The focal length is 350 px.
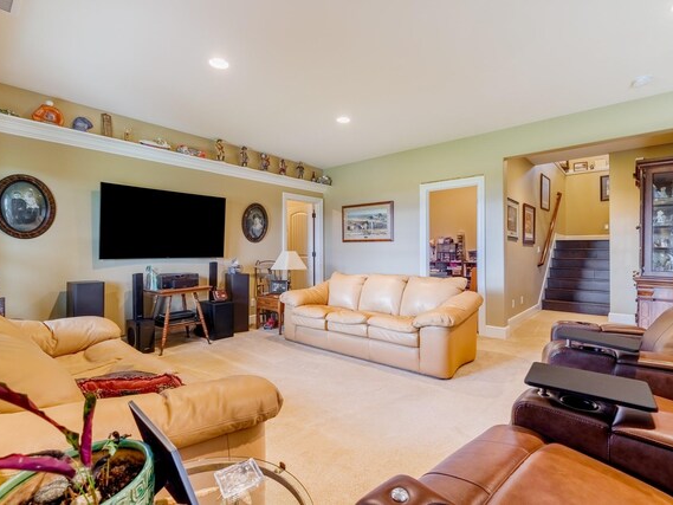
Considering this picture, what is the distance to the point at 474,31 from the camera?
2.47 meters

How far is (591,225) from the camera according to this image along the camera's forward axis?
774cm

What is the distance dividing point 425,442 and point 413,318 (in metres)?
1.58

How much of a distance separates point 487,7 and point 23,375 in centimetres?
302

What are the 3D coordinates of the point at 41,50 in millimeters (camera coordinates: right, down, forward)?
(-2340, -1610, 2787)

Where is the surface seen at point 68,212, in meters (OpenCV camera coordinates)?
(-2.89, -0.43, 3.77)

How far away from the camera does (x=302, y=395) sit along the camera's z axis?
2.80 metres

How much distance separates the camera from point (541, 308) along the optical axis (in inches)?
257

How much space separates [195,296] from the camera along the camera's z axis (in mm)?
4429

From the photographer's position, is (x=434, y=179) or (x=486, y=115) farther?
(x=434, y=179)

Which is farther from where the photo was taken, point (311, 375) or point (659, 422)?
point (311, 375)

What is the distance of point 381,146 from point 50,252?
434 cm

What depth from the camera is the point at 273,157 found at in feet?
19.1

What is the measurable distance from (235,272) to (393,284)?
7.62 feet

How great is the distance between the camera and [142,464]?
28.7 inches

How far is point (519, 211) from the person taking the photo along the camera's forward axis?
17.7 ft

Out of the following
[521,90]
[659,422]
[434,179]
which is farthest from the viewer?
[434,179]

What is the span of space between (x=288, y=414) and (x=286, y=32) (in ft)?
9.07

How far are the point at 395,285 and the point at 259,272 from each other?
245 centimetres

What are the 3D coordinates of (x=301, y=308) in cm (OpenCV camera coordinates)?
(-43, 68, 426)

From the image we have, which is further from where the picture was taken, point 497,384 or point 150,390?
point 497,384

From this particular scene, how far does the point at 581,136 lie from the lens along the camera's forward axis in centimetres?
389

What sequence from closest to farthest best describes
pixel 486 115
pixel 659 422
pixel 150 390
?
1. pixel 659 422
2. pixel 150 390
3. pixel 486 115
